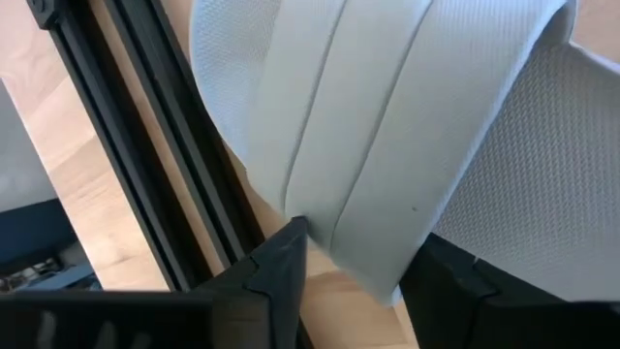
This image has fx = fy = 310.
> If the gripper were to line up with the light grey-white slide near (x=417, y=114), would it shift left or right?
Right, no doubt.
